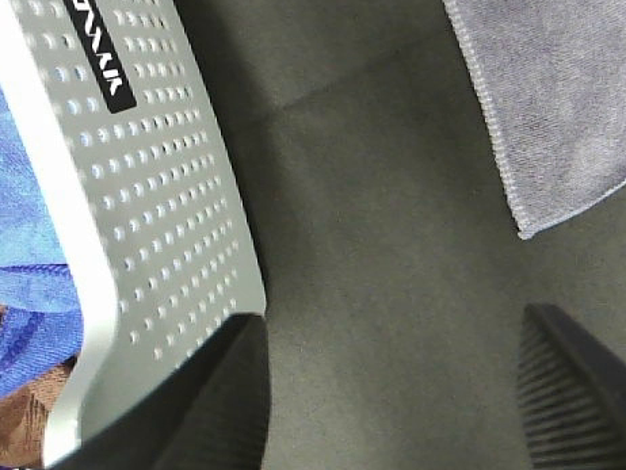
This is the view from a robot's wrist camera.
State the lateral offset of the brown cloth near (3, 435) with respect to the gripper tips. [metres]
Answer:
0.165 m left
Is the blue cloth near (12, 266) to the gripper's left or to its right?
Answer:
left
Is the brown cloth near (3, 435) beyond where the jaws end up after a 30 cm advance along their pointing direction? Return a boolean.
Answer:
false
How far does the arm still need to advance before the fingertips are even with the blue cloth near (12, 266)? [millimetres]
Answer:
approximately 175 mm
